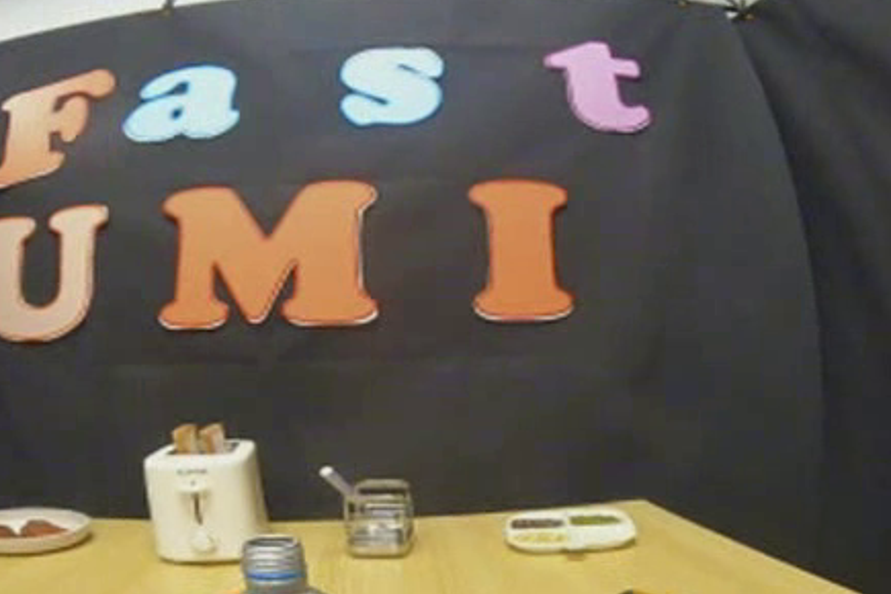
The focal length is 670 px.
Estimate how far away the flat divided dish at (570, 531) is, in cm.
84.6
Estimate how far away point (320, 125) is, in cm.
100.2
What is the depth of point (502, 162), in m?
1.01
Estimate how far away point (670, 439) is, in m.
1.01
